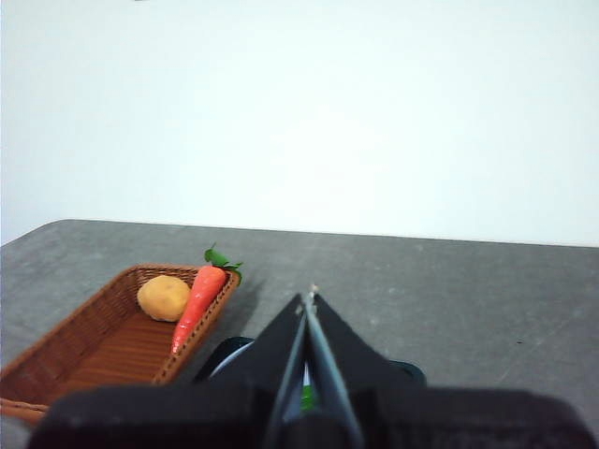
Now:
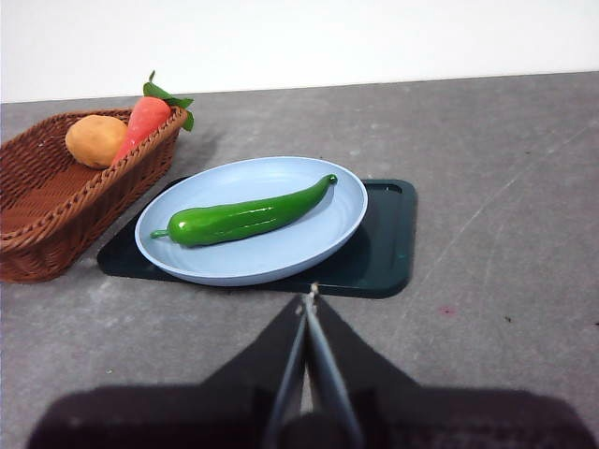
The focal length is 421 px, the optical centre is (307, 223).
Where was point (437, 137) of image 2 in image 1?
[444, 312]
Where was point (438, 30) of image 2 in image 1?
[447, 202]
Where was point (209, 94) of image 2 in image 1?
[249, 231]
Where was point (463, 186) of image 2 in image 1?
[465, 375]
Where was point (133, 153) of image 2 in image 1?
[198, 327]
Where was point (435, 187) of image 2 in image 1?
[441, 373]
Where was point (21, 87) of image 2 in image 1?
[88, 209]
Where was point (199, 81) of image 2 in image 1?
[242, 220]
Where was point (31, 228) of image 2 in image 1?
hidden
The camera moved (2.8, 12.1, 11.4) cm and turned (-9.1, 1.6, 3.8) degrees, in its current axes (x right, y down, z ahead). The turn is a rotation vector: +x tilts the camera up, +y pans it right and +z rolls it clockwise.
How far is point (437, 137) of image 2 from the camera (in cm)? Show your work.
Match in image 1: (444, 312)
Lens distortion: small
Corrected for the turn = (444, 312) rotated by (9.1, -1.6, -3.8) degrees = (432, 235)
Disparity in y = 235 - 137 = 98 px
Pixels from centre = 235 - 223 = 12 px
Depth = (focal length * move down - pixels from centre * move ahead) / disparity = (421 * 12.1 - 12 * 11.4) / 98 = (5094.1 - 136.8) / 98 = 4957.3 / 98 = 50.6 cm
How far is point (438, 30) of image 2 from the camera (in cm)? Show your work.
Match in image 1: (447, 202)
Lens distortion: small
Corrected for the turn = (447, 202) rotated by (9.1, -1.6, -3.8) degrees = (433, 125)
Disparity in y = 125 - 30 = 95 px
Pixels from centre = 125 - 223 = -98 px
Depth = (focal length * move down - pixels from centre * move ahead) / disparity = (421 * 12.1 - (-98) * 11.4) / 95 = (5094.1 - (-1117.2)) / 95 = 6211.3 / 95 = 65.4 cm
